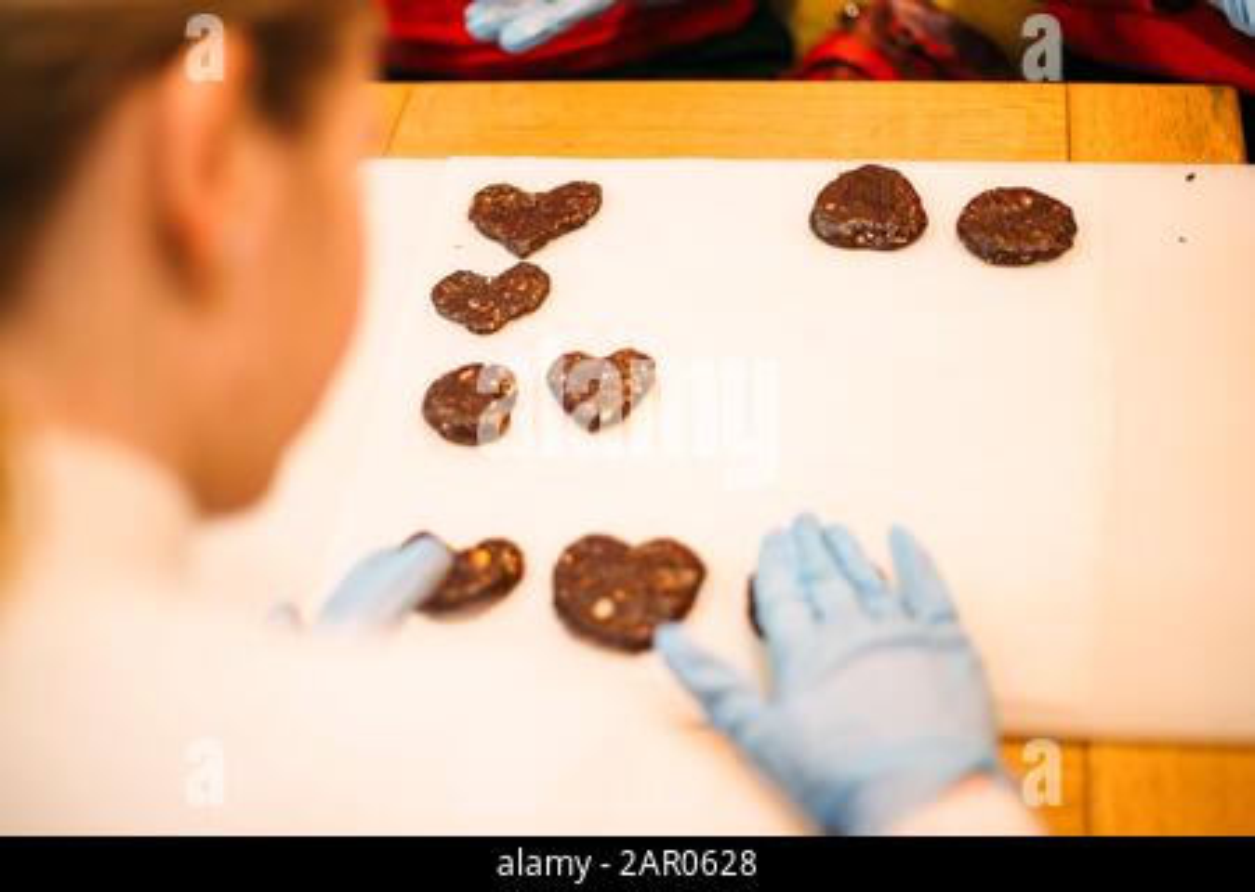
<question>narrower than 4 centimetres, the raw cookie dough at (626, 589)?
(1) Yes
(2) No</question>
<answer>2</answer>
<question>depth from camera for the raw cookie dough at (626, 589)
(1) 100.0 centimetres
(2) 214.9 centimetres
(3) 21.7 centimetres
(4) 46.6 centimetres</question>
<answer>1</answer>
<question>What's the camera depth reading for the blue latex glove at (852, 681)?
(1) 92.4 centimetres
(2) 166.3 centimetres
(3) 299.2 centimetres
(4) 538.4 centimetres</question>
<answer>1</answer>
